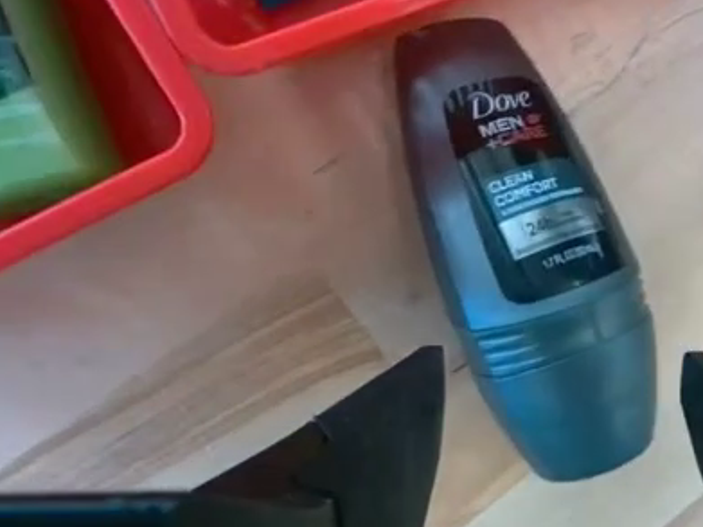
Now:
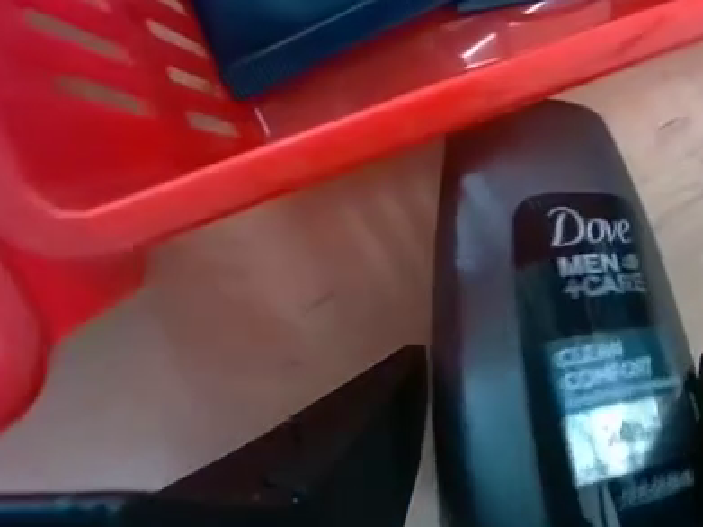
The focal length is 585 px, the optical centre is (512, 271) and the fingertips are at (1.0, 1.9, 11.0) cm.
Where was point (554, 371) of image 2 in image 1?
[489, 195]
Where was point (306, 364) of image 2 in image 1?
[318, 212]
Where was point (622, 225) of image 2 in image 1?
[523, 95]
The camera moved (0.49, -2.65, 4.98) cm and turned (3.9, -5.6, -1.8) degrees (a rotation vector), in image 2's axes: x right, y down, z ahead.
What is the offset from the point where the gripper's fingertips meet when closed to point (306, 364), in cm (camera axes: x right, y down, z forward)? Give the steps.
Same point in image 1: (318, 212)
Lens distortion: small
Without the rotation = (318, 212) rotated by (-3.9, 5.6, 1.8) degrees = (382, 248)
Parallax in y = 248 − 364 = -116 px
Pixels from centre = 248 − 271 = -23 px
Depth = (focal length × move down − pixels from centre × move ahead) ÷ parallax = (585 × (-2.65) − (-23) × 4.98) ÷ (-116) = (-1550.25 − (-114.54)) ÷ (-116) = -1435.71 ÷ (-116) = 12.4 cm
Right of the camera = (x − centre x) × depth ÷ focal length = (306 − 512) × 12.4 ÷ 585 = -4.4 cm
Down from the camera = (y − centre y) × depth ÷ focal length = (364 − 271) × 12.4 ÷ 585 = 2.0 cm
Offset = (right, down, depth) − fingertips = (-4.4, 2.0, 12.4) − (1.0, 1.9, 11.0) = (-5.4, 0.1, 1.4) cm
Between the fingers? no
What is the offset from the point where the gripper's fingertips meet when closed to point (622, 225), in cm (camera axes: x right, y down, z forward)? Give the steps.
Same point in image 1: (523, 95)
Lens distortion: small
Without the rotation = (523, 95) rotated by (-3.9, 5.6, 1.8) degrees = (585, 138)
Parallax in y = 138 − 225 = -87 px
Pixels from centre = 138 − 271 = -133 px
Depth = (focal length × move down − pixels from centre × move ahead) ÷ parallax = (585 × (-2.65) − (-133) × 4.98) ÷ (-87) = (-1550.25 − (-662.34)) ÷ (-87) = -887.91 ÷ (-87) = 10.2 cm
Right of the camera = (x − centre x) × depth ÷ focal length = (622 − 512) × 10.2 ÷ 585 = 1.9 cm
Down from the camera = (y − centre y) × depth ÷ focal length = (225 − 271) × 10.2 ÷ 585 = -0.8 cm
Offset = (right, down, depth) − fingertips = (1.9, -0.8, 10.2) − (1.0, 1.9, 11.0) = (0.9, -2.7, -0.8) cm
Between the fingers? no
